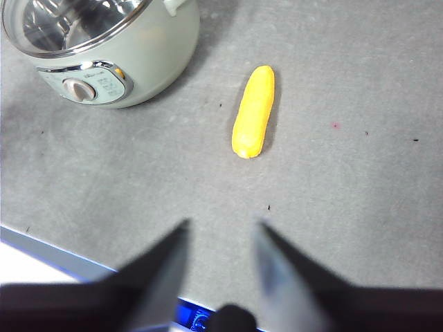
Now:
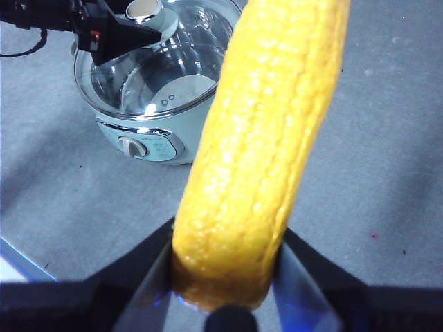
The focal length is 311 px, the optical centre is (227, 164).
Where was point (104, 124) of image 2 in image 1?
[47, 71]
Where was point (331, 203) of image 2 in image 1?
[290, 106]
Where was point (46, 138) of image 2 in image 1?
[5, 114]
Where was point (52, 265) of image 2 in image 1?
[33, 228]
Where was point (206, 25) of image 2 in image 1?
out of view
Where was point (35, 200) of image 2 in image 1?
[5, 173]
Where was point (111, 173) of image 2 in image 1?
[72, 131]
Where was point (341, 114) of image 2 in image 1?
[288, 20]
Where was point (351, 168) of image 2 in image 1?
[305, 69]
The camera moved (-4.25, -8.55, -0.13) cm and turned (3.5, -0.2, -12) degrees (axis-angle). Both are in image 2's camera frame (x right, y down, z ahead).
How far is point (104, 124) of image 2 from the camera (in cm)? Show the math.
Same point in image 1: (47, 71)
Lens distortion: small
Corrected for the turn = (47, 71) rotated by (-3.5, 0.2, 12) degrees = (73, 57)
Parallax in y = 57 − 124 = -67 px
Pixels from centre = 57 − 164 = -107 px
Depth = (focal length × move down − pixels from centre × move ahead) ÷ parallax = (311 × (-8.55) − (-107) × (-0.13)) ÷ (-67) = (-2659.05 − 13.91) ÷ (-67) = -2672.96 ÷ (-67) = 39.9 cm
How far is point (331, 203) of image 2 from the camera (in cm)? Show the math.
Same point in image 1: (290, 106)
Lens distortion: small
Corrected for the turn = (290, 106) rotated by (-3.5, 0.2, 12) degrees = (299, 140)
Parallax in y = 140 − 203 = -63 px
Pixels from centre = 140 − 164 = -24 px
Depth = (focal length × move down − pixels from centre × move ahead) ÷ parallax = (311 × (-8.55) − (-24) × (-0.13)) ÷ (-63) = (-2659.05 − 3.12) ÷ (-63) = -2662.17 ÷ (-63) = 42.3 cm
